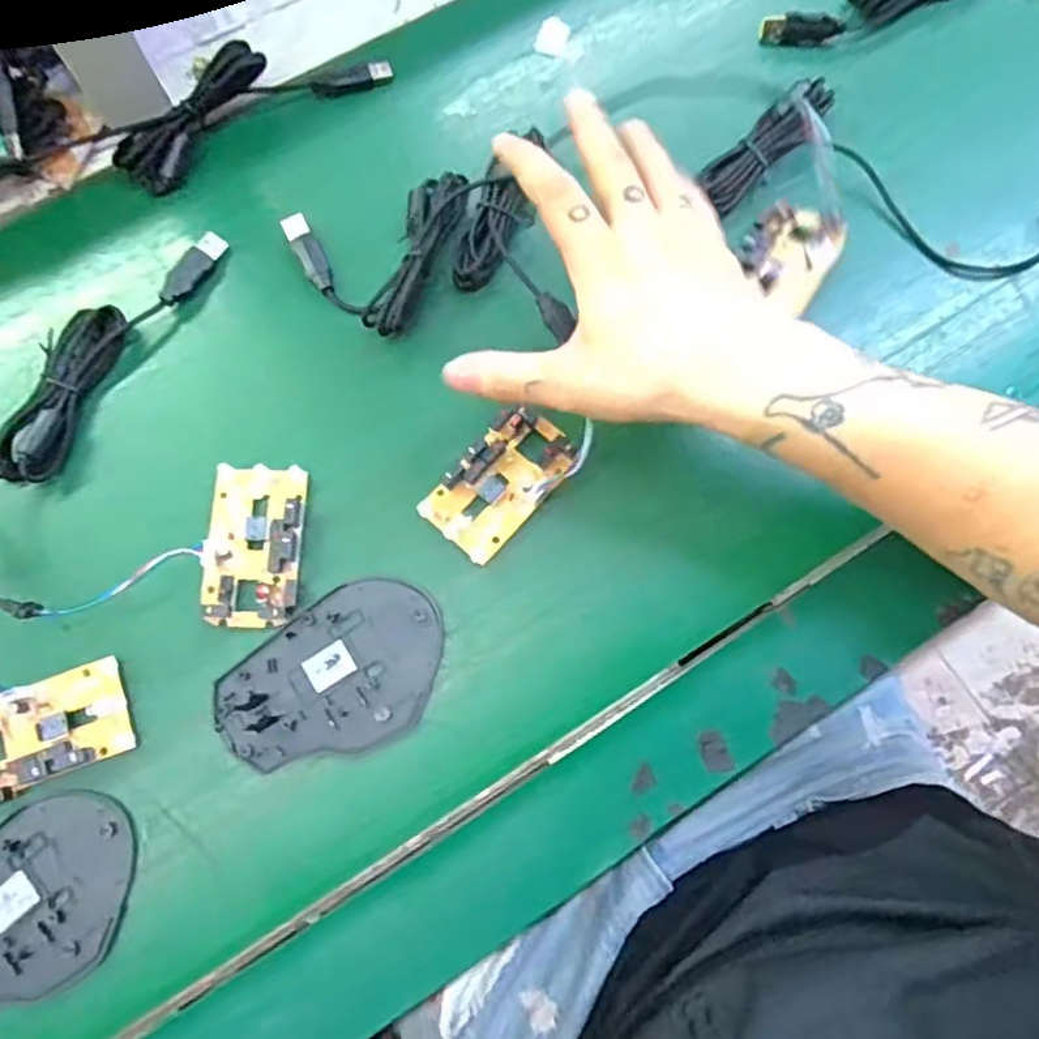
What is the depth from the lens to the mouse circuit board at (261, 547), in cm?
36.7
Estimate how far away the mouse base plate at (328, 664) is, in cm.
35.3
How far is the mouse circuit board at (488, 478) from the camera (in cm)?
37.4
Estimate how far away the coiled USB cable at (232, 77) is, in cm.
42.9
